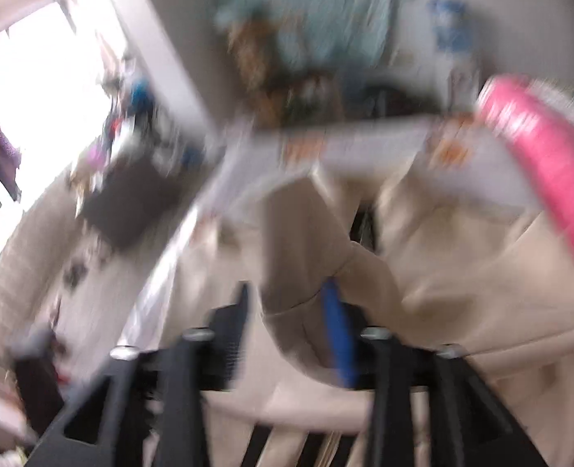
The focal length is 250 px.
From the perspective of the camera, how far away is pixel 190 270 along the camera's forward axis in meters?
0.330

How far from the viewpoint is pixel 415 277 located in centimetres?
23.1

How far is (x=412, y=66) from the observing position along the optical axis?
1.317m

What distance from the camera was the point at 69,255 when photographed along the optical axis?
5.544 feet

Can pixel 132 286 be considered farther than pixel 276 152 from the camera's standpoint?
Yes

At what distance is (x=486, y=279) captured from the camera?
0.187 m

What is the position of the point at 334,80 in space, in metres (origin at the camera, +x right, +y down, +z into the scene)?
(0.243, -0.764, 1.091)

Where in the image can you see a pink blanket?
(554, 168)

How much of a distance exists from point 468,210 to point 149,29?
1790 millimetres

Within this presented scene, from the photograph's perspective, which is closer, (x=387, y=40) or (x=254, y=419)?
(x=254, y=419)

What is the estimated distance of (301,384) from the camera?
0.648ft

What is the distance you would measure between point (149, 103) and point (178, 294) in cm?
188.6

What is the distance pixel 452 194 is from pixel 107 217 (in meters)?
1.563

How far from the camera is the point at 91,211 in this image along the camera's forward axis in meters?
1.117

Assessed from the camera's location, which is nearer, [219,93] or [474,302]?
[474,302]

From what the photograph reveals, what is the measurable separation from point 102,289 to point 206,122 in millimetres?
1261

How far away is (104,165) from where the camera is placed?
1.194 m

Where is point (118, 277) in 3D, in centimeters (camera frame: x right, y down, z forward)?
(-96.3, 26.3, 120.5)

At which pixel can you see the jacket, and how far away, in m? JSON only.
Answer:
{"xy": [472, 282], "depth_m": 0.193}
